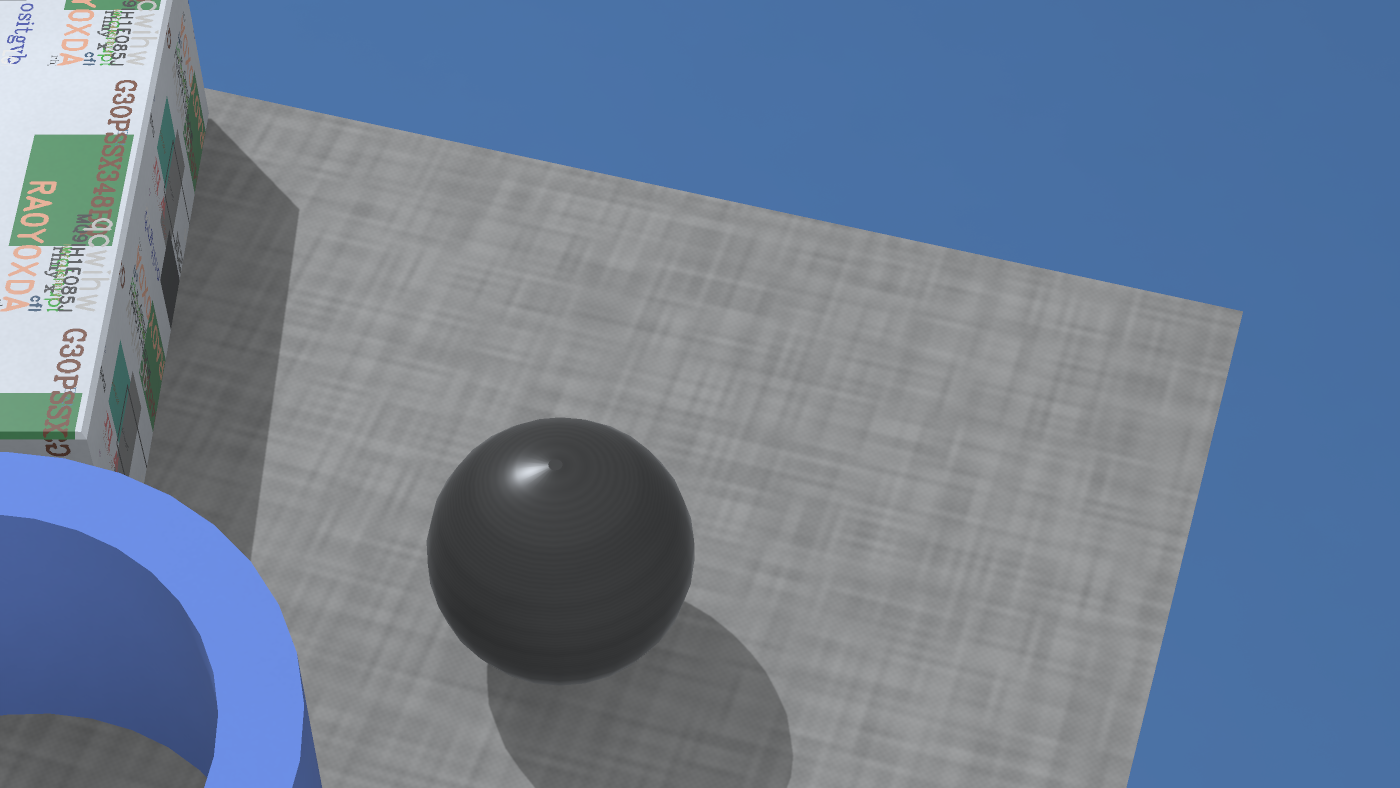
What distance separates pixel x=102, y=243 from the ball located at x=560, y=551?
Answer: ~94mm
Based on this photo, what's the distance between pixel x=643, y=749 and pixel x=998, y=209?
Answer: ~1031mm
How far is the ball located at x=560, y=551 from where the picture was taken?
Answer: ~394mm
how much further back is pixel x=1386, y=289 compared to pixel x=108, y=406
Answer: ~963mm
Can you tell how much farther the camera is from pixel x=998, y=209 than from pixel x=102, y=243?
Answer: ~990mm
